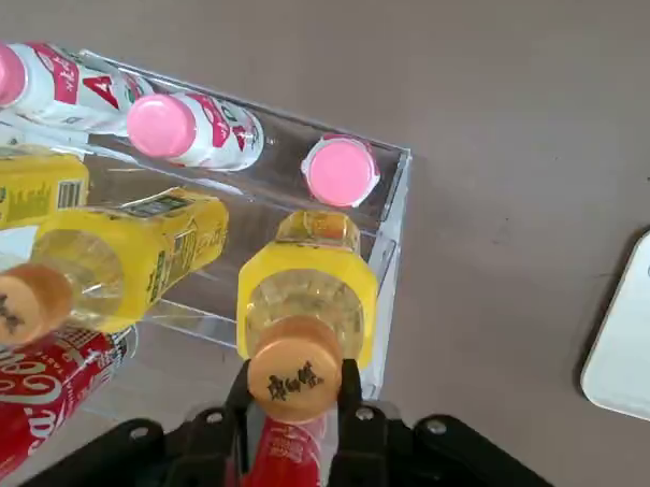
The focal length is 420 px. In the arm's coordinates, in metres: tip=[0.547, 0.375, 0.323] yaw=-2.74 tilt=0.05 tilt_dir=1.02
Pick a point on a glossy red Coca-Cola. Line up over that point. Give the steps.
Glossy red Coca-Cola: at (34, 384)
Where the gripper would land: (303, 376)
Error right in the picture ≈ -0.138 m
Error up in the picture ≈ -0.027 m
Picture right, in the arm's axes = (cos(yaw), sin(yaw)) = (cos(-2.74), sin(-2.74)) = (-0.920, -0.391)
Picture up, in the arm's axes = (-sin(yaw), cos(yaw)) = (0.391, -0.920)
Move = error right × picture right + error up × picture up = -0.138 × (-0.920, -0.391) + (-0.027) × (0.391, -0.920) = (0.116, 0.079) m
Goal = tip + move = (0.547, 0.375) + (0.116, 0.079) = (0.663, 0.454) m
Length of the move = √(0.116² + 0.079²) = 0.140 m
Lined up before moving (within 0.02 m)? 0.140 ≥ 0.02, so no
